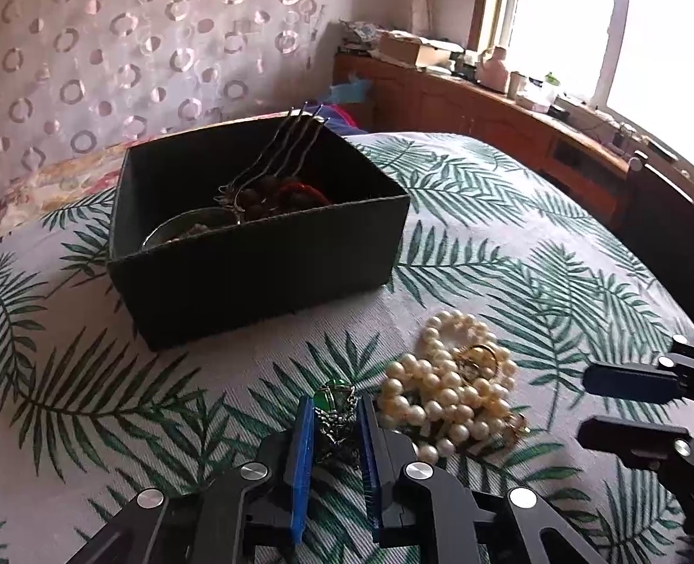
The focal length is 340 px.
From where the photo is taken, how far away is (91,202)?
0.227 metres

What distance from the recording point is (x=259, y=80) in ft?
5.674

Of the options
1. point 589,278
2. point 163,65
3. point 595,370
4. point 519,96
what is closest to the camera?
point 595,370

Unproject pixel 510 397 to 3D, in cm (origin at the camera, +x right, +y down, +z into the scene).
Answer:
(7.8, 5.3, 14.1)

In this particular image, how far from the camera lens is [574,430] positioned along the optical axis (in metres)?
0.129

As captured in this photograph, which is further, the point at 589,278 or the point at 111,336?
the point at 589,278

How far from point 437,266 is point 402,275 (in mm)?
25

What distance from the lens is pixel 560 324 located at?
0.594 feet

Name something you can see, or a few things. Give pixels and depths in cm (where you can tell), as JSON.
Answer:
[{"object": "green-stone pendant", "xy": [334, 403], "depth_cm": 12.6}, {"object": "gold ring", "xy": [476, 358]}, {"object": "bed", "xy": [60, 388], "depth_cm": 11.3}]

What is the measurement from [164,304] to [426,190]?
22.5cm

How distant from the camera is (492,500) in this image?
65 mm

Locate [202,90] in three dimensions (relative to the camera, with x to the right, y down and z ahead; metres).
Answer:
(-0.805, -1.136, 1.606)

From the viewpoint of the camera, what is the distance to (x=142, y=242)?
163mm

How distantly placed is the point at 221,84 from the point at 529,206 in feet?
6.406

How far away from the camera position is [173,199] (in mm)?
203

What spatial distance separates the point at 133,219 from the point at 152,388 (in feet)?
0.288

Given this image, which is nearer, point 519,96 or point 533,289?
point 533,289

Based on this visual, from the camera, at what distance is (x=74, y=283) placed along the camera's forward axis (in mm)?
161
